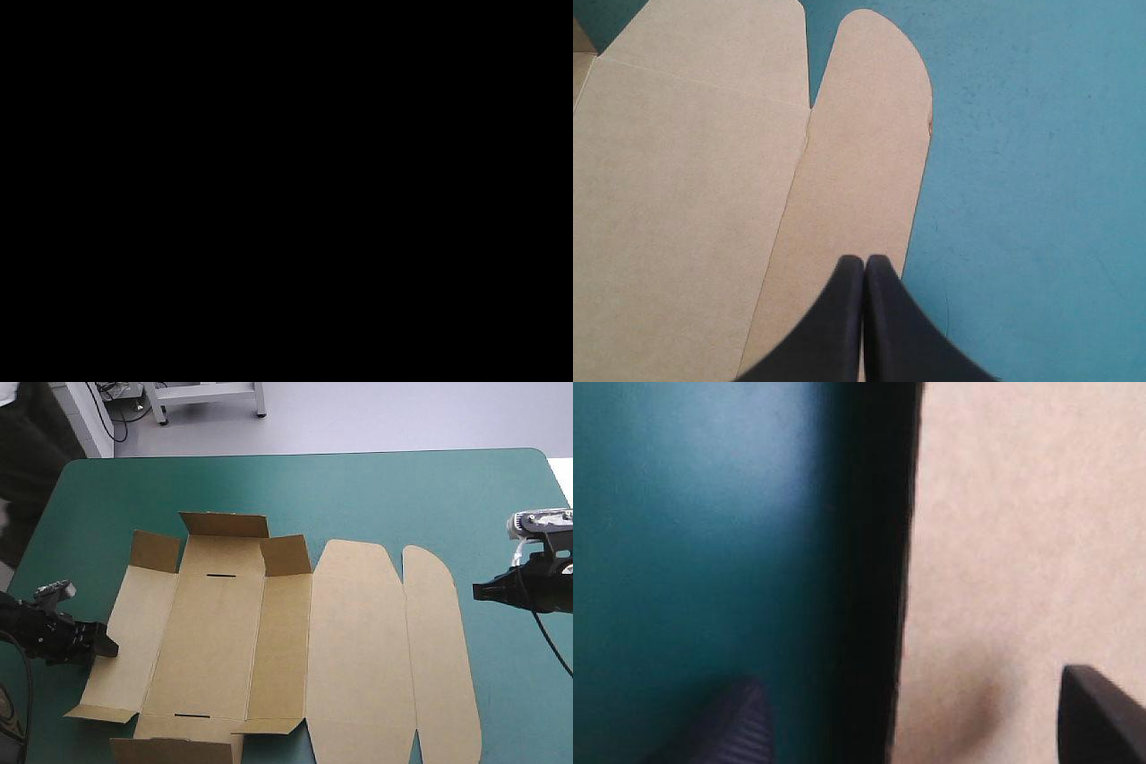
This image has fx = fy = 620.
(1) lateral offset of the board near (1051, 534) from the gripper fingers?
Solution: 3.0 centimeters to the right
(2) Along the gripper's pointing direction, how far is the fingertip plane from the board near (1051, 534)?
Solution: 2.8 centimeters
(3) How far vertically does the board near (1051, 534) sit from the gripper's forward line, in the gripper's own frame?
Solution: 2.7 centimeters up
